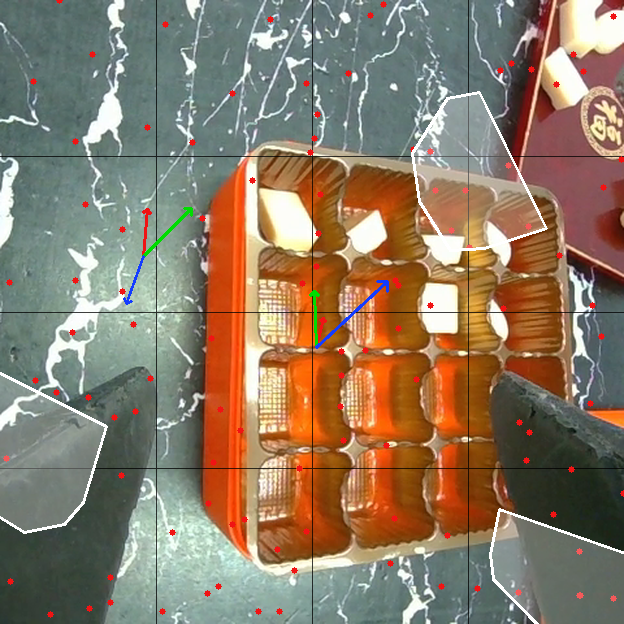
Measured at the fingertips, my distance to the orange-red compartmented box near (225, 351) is 107 mm.
